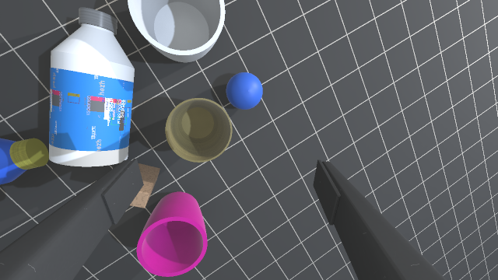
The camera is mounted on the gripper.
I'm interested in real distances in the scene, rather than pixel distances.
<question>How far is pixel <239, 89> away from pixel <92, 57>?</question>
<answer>5 in</answer>
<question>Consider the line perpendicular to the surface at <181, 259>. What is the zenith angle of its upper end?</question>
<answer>87°</answer>
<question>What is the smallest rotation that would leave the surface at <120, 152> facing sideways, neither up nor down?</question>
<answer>21°</answer>
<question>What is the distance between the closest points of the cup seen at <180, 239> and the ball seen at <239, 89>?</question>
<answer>5 in</answer>
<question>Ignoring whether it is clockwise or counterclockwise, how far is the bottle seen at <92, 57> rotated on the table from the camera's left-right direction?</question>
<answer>80°</answer>
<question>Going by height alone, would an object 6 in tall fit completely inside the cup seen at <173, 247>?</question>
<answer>no</answer>
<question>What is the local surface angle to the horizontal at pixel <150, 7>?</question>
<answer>85°</answer>
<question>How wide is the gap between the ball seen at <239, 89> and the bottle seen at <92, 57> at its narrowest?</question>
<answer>4 in</answer>
